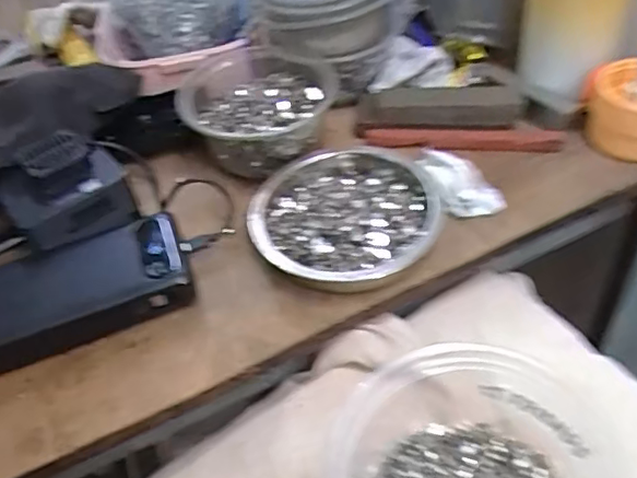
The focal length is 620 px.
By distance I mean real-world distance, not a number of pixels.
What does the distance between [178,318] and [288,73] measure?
0.706 ft

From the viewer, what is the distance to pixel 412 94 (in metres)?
0.489

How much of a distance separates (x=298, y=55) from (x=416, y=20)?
159mm

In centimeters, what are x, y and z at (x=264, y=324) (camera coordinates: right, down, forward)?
(-3.3, 5.2, 38.2)

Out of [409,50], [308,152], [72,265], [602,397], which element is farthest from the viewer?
[409,50]

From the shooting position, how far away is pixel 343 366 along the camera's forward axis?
0.392 m

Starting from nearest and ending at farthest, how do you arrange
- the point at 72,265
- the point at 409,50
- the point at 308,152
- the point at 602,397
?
the point at 602,397 < the point at 72,265 < the point at 308,152 < the point at 409,50

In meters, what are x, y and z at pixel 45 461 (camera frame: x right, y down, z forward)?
(-0.147, 0.119, 0.341)

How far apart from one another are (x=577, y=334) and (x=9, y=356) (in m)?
0.352

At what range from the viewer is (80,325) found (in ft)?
1.244

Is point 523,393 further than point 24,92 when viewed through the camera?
No

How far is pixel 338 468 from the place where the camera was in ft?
1.116

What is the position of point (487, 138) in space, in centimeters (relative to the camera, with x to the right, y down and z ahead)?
(13.0, -7.7, 46.8)

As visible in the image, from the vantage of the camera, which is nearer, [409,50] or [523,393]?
[523,393]

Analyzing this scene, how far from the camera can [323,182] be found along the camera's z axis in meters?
0.452

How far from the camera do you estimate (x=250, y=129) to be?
1.436 ft

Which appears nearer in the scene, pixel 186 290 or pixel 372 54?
pixel 186 290

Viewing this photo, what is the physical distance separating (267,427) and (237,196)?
173 millimetres

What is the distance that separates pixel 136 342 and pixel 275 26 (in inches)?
10.36

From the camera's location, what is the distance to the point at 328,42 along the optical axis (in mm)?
479

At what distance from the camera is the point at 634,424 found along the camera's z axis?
0.352 m

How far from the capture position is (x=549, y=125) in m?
0.465

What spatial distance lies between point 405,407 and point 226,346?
11.2 centimetres
